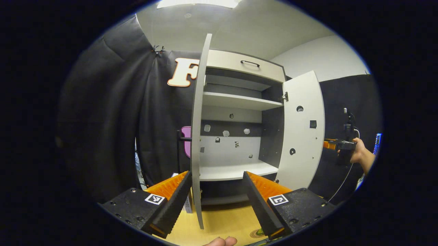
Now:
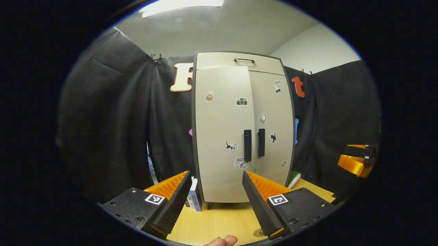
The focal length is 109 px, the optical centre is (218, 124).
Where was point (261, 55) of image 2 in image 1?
[265, 61]
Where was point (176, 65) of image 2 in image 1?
[177, 60]
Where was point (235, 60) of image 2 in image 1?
[242, 62]
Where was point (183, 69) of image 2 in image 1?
[183, 65]
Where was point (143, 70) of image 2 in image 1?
[143, 60]
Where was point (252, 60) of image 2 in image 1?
[257, 65]
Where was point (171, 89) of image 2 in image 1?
[169, 83]
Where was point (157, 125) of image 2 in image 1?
[148, 120]
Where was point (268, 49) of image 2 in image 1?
[269, 54]
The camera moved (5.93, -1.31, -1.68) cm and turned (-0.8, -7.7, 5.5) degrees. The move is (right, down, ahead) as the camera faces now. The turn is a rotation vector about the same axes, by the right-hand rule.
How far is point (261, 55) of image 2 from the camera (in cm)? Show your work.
Same point in image 1: (265, 61)
Lens distortion: too large to triangulate
Depth ≈ 47.9 cm
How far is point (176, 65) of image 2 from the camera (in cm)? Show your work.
Same point in image 1: (177, 60)
Lens distortion: too large to triangulate
Depth ≈ 75.8 cm
